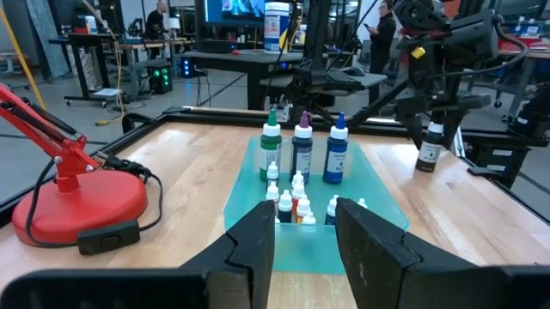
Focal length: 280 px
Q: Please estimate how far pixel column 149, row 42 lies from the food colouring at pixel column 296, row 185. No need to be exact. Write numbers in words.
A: four hundred one centimetres
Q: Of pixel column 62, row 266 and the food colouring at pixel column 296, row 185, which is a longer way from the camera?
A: the food colouring at pixel column 296, row 185
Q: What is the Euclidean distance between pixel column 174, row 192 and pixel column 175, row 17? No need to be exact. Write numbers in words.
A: four hundred fifty-four centimetres
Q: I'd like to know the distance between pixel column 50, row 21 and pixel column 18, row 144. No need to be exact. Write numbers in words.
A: two hundred ninety centimetres
